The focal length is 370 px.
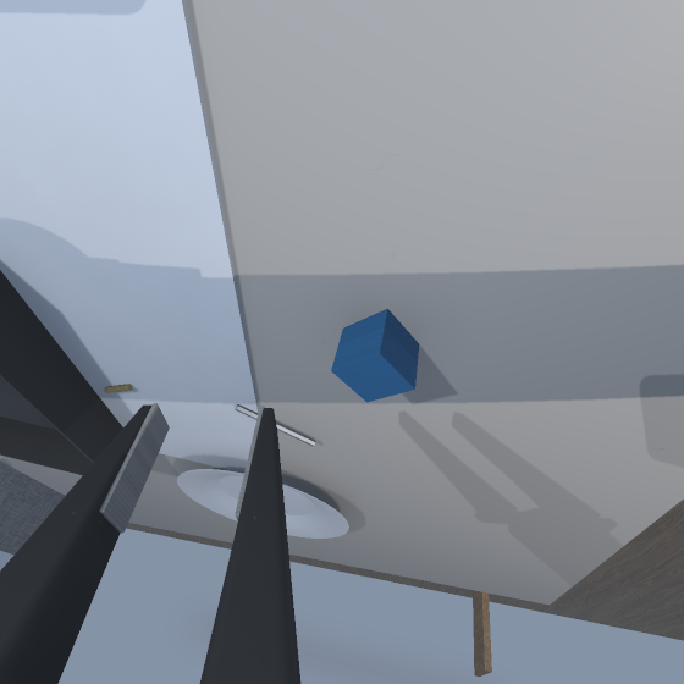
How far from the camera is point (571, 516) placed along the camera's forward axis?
34.7cm

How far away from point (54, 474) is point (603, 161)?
2.755 feet

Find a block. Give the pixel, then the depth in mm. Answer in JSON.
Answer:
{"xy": [376, 357], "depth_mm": 182}

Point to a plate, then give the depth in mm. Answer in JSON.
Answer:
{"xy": [297, 505], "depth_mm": 471}

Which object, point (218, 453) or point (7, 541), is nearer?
point (218, 453)

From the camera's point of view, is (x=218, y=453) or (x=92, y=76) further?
(x=218, y=453)

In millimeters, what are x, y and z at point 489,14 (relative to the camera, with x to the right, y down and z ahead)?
(42, -94, 108)

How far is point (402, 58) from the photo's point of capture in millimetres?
119

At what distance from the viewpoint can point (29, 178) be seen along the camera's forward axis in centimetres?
18.2

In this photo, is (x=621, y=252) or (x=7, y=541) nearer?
(x=621, y=252)

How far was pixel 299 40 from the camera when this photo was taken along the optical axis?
12.1 cm

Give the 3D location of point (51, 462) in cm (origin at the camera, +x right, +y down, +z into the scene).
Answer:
(-32.9, 13.6, 42.3)

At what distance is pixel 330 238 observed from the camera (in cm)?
17.5

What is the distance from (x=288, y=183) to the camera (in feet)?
0.521

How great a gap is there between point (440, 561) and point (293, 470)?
31.2 centimetres

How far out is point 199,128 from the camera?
147 millimetres

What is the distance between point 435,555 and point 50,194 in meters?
0.588

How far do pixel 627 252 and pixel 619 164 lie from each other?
0.127 feet

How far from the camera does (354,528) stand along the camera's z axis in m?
0.520
